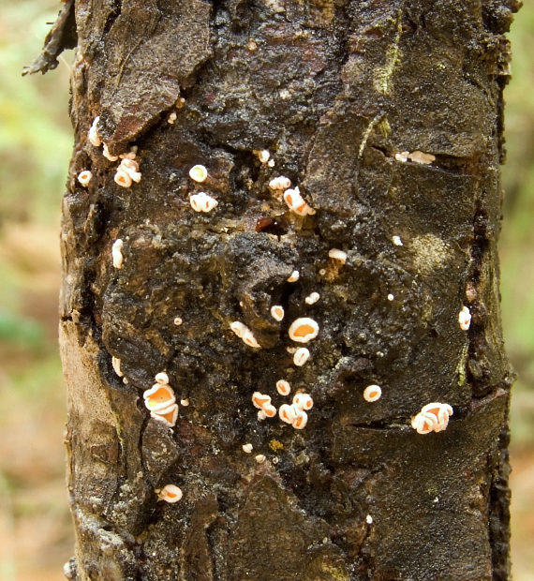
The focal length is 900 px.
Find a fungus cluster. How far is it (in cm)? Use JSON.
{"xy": [161, 401], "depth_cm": 18.2}
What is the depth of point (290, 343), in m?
0.18
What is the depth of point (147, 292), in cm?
18.0
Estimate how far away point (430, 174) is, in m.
0.18
